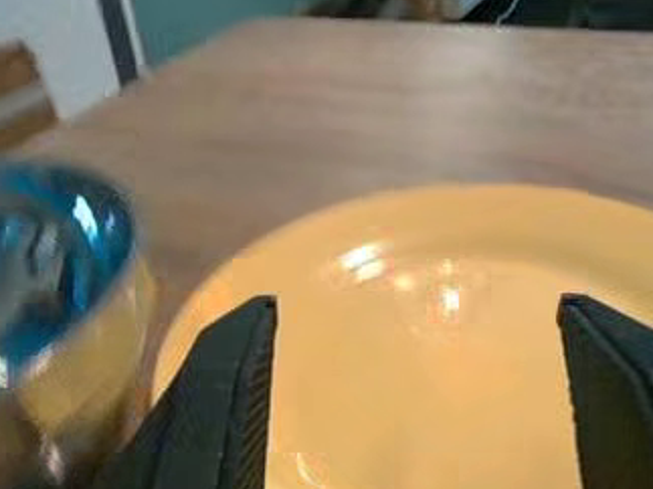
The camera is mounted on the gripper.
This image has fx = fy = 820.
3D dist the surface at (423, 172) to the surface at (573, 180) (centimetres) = 7.3
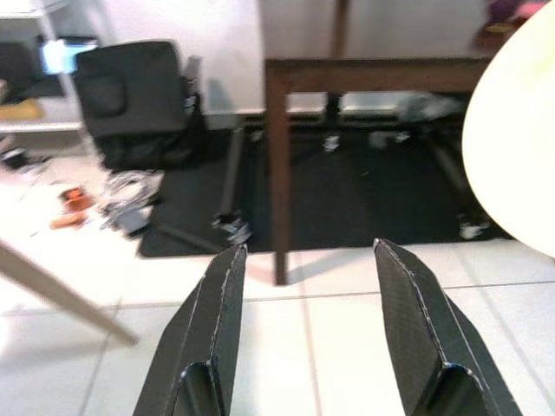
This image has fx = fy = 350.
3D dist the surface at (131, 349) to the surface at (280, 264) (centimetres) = 43.3
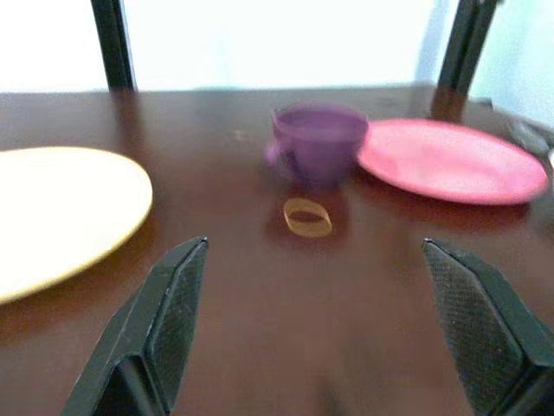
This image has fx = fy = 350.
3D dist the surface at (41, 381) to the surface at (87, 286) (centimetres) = 6.5
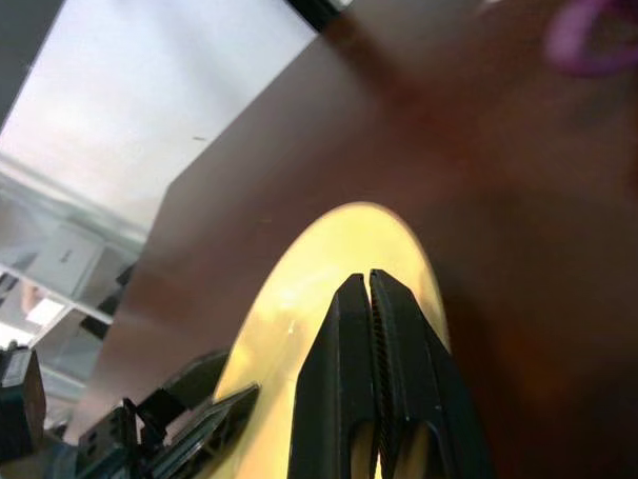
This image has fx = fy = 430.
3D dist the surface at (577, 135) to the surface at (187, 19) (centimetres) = 79.4
